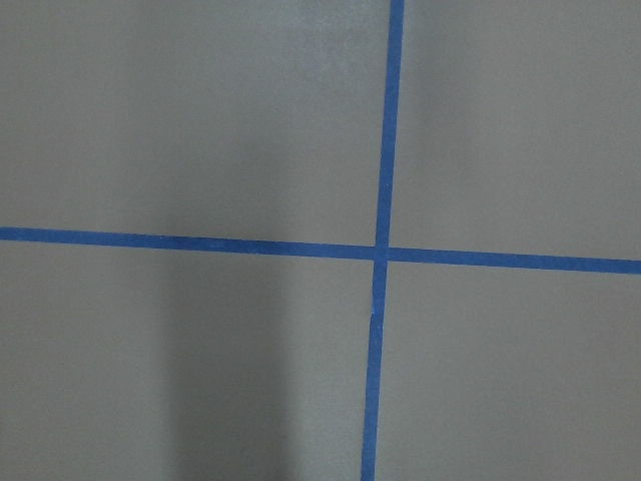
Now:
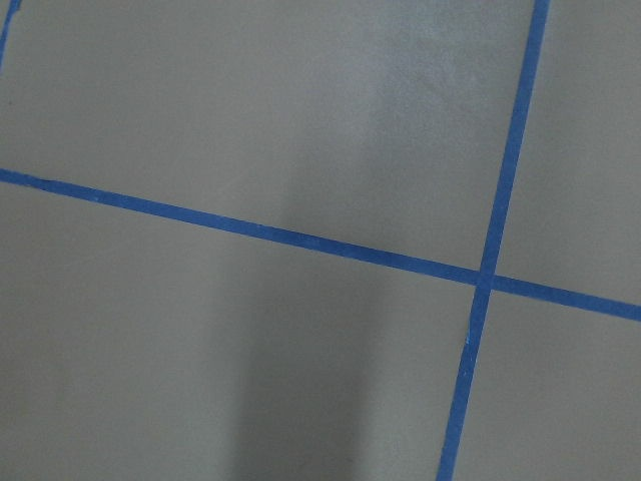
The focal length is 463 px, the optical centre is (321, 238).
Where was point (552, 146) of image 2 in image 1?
[425, 120]
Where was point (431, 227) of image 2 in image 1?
[325, 213]
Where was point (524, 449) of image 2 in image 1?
[434, 397]
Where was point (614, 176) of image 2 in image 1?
[483, 141]
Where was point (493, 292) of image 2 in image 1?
[389, 262]
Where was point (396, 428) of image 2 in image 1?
[321, 400]
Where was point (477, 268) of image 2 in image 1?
[372, 243]
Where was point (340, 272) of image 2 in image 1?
[247, 268]
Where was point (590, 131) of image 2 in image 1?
[457, 101]
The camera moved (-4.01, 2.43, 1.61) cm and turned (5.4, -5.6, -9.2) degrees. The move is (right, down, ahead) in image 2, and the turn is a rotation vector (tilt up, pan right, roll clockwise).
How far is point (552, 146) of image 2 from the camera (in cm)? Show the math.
In image 1: (425, 120)
Lens distortion: small
With the camera's turn undone = (425, 120) rotated by (-5.4, 5.6, 9.2) degrees = (486, 184)
Shift in x = 486 - 552 = -66 px
Pixels from centre = 486 - 321 = 165 px
Depth = (focal length · move right - pixels from centre · move ahead) / shift = (463 · (-4.01) - 165 · 1.61) / (-66) = (-1856.63 - 265.65) / (-66) = -2122.28 / (-66) = 32.2 cm
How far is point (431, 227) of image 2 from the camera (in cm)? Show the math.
In image 1: (325, 213)
Lens distortion: small
With the camera's turn undone = (325, 213) rotated by (-5.4, 5.6, 9.2) degrees = (371, 261)
Shift in x = 371 - 431 = -60 px
Pixels from centre = 371 - 321 = 50 px
Depth = (focal length · move right - pixels from centre · move ahead) / shift = (463 · (-4.01) - 50 · 1.61) / (-60) = (-1856.63 - 80.5) / (-60) = -1937.13 / (-60) = 32.3 cm
